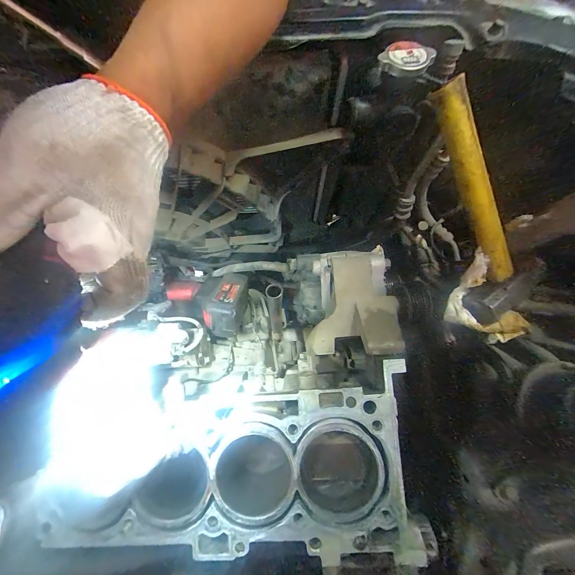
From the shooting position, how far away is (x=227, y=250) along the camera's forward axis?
1.731 ft

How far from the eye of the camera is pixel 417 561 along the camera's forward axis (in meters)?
0.274

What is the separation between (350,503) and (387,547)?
50mm

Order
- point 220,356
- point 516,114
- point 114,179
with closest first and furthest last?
point 114,179
point 516,114
point 220,356

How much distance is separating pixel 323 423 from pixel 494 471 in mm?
224

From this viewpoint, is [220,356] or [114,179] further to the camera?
[220,356]

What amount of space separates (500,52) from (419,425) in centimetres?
59.0

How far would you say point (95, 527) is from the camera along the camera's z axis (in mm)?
287

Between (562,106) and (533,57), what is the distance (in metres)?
0.154

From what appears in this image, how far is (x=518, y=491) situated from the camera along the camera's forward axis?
11.60 inches

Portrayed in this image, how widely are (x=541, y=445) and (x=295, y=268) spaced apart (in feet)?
1.189

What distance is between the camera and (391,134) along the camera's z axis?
0.370m

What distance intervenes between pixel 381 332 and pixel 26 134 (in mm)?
336

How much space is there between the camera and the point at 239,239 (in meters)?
0.511

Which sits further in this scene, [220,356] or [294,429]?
[220,356]

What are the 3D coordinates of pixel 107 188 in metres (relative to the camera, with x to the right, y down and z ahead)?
(-0.103, -0.056, 0.141)

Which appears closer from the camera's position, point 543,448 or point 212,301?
point 543,448

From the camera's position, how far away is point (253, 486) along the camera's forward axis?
0.342 meters

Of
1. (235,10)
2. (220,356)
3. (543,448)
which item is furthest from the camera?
(220,356)

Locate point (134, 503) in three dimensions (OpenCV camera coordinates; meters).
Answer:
(-0.176, 0.246, 0.289)

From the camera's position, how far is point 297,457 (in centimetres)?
29.1

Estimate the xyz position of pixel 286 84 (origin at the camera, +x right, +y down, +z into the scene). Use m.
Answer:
(-0.001, -0.244, 0.298)

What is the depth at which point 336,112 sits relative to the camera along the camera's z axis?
0.352 m
